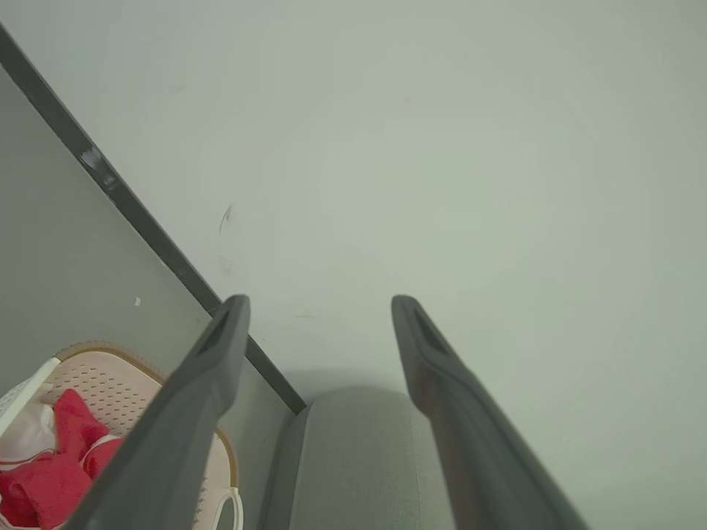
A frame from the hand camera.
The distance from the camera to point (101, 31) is 0.465 m.
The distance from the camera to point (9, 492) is 0.279 m.
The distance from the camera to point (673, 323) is 0.646 m.
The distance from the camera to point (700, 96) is 0.459 m.
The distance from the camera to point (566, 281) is 0.630 m.
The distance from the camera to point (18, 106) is 0.473 m.
